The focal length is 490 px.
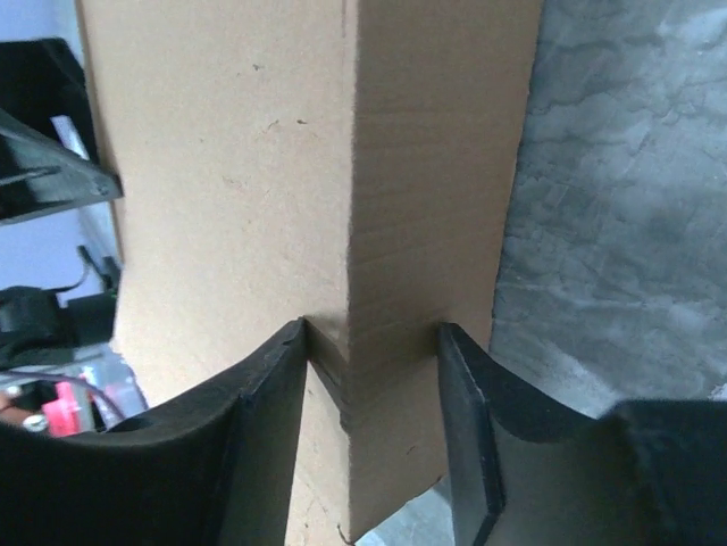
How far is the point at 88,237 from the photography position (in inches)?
31.17

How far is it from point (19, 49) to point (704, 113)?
0.397m

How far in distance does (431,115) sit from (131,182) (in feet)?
0.697

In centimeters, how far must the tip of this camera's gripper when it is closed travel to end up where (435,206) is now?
4.4

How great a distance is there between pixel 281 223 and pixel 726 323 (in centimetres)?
11.7

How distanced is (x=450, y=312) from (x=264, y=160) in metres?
0.070

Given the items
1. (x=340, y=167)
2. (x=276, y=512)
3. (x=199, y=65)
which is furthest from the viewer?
(x=199, y=65)

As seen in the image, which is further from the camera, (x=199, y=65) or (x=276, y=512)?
(x=199, y=65)

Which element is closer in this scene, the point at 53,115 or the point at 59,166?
the point at 59,166

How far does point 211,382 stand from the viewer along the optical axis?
0.319 ft

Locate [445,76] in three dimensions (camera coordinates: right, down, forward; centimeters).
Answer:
(2.0, -4.6, 11.5)

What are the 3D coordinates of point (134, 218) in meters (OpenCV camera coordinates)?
(-0.128, -0.030, 0.285)

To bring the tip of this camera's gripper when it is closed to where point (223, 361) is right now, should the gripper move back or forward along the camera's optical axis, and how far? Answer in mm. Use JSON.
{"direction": "forward", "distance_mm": 62}

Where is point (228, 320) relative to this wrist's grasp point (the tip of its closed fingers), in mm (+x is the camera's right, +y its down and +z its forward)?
(-57, 0, 47)

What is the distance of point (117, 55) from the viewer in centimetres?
24.7

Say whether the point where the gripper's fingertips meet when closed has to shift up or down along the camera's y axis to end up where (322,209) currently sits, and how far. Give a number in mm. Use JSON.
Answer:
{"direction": "up", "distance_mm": 34}

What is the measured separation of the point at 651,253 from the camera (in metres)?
0.120

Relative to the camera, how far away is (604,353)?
13.5 centimetres

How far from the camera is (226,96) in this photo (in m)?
0.157

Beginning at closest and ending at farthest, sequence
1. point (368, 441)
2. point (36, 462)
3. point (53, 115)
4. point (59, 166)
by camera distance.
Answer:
point (36, 462)
point (368, 441)
point (59, 166)
point (53, 115)

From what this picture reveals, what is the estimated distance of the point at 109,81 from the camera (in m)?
0.267

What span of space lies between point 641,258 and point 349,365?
0.080 m

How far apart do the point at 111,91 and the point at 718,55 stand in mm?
273

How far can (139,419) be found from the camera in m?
0.079

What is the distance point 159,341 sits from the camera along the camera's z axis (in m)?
0.298

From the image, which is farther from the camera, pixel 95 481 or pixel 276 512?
pixel 276 512

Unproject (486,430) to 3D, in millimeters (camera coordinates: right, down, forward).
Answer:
(17, 21, 65)
